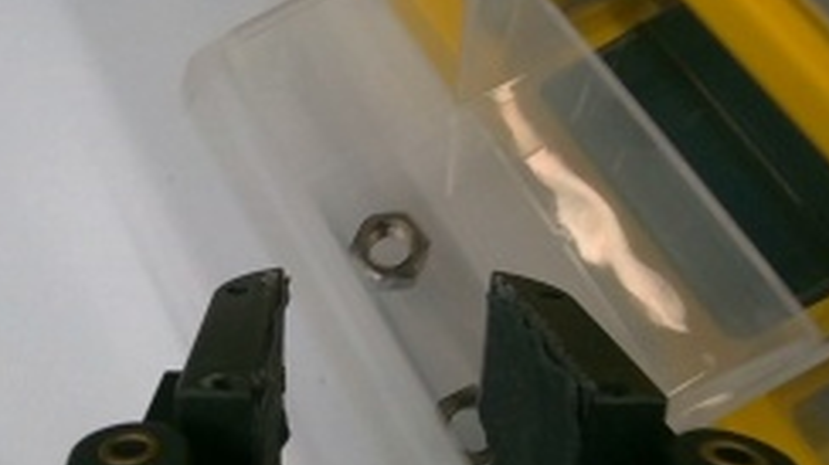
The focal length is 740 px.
Operator: What width must the gripper clear to close on the hex nut near (385,229), in cm?
Robot: 2.1 centimetres.
Operator: Say the depth of the hex nut near (385,229). Measure in cm.
Robot: 21.5 centimetres.
